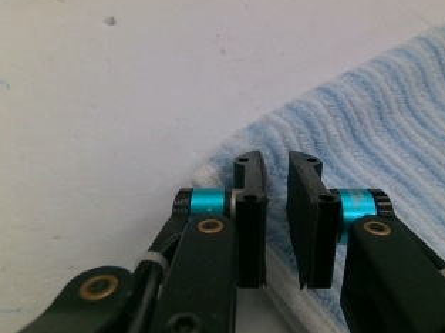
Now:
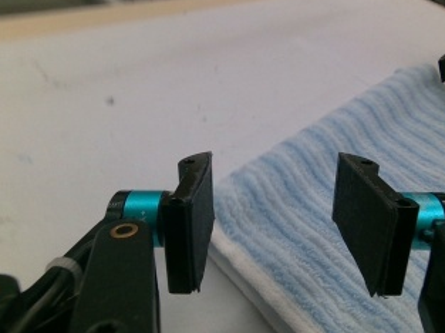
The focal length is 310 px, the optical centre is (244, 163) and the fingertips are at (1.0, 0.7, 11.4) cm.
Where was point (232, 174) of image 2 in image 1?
[251, 127]
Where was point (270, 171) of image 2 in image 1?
[299, 126]
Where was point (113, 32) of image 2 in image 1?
out of view
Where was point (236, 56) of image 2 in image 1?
out of view
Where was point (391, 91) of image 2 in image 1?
out of view
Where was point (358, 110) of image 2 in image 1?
[421, 52]
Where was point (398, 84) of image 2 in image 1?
out of view
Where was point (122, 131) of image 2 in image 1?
[124, 59]
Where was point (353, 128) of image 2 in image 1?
[410, 76]
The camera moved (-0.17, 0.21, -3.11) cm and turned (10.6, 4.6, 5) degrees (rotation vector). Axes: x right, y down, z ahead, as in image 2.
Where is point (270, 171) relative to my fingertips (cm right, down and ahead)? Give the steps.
In image 1: (299, 126)
Lens distortion: small
Without the rotation = (299, 126) rotated by (-10.6, -4.6, -5) degrees = (272, 180)
Parallax in y = 180 - 171 = 9 px, too small to triangulate
Depth by eye ≈ 16.1 cm
Right of the camera = (x - centre x) × depth / focal length = (270 - 244) × 16.1 / 310 = 1.4 cm
Down from the camera = (y - centre y) × depth / focal length = (171 - 163) × 16.1 / 310 = 0.4 cm
From the fingertips = (right, down, depth) - fingertips = (1.4, 0.4, 16.1) - (1.0, 0.7, 11.4) = (0.4, -0.3, 4.7) cm
If I closed now, would that point be between the fingertips? no
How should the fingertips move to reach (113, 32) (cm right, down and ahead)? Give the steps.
In image 1: out of view, so can't triangulate
Depth by eye ≈ 25.0 cm
Right of the camera ≈ -10.7 cm
Down from the camera ≈ -10.7 cm
From the fingertips = (right, down, depth) - fingertips = (-10.7, -10.7, 25.0) - (1.0, 0.7, 11.4) = (-11.7, -11.4, 13.6) cm
If I closed now, would that point be between the fingertips? no
